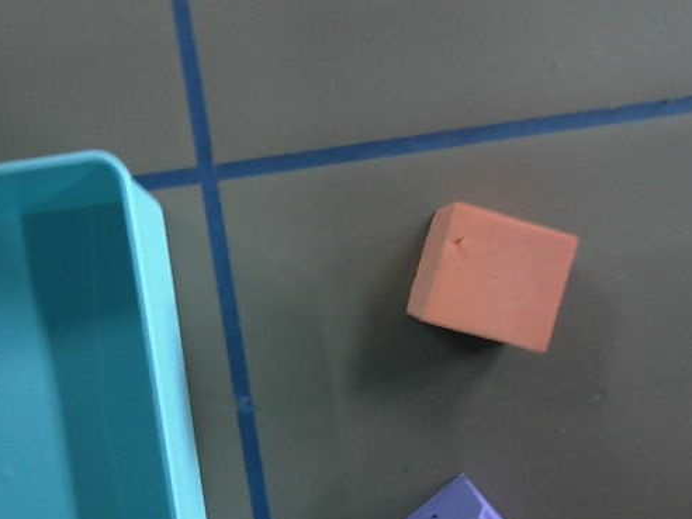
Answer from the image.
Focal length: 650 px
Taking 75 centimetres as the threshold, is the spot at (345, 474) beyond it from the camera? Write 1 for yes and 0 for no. 0
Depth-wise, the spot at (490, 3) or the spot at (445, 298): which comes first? spot at (445, 298)
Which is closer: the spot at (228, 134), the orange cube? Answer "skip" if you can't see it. orange cube
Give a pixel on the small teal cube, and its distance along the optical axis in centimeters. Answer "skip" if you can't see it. skip
